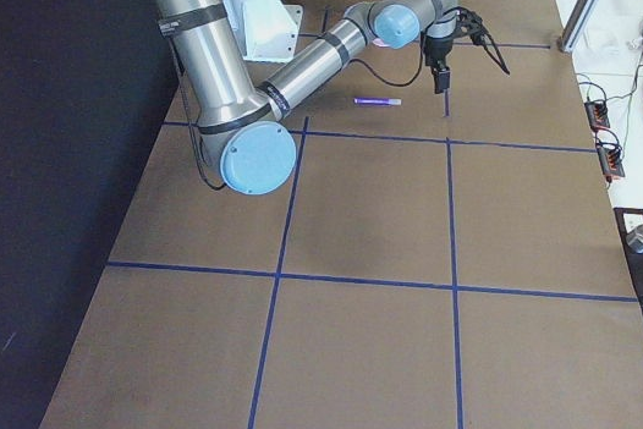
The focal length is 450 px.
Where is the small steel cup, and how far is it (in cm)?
(642, 237), 108.4 cm
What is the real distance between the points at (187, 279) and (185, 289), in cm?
2.2
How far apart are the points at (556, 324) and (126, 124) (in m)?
1.202
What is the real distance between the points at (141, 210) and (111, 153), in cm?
20.3
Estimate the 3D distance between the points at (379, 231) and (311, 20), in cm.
80.5
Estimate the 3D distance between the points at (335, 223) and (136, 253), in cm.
46.9
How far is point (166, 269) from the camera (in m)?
1.033
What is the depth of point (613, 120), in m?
1.409
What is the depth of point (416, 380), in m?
0.901
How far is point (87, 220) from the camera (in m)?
1.115
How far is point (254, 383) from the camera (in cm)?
89.8
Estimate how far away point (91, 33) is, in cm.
103.8
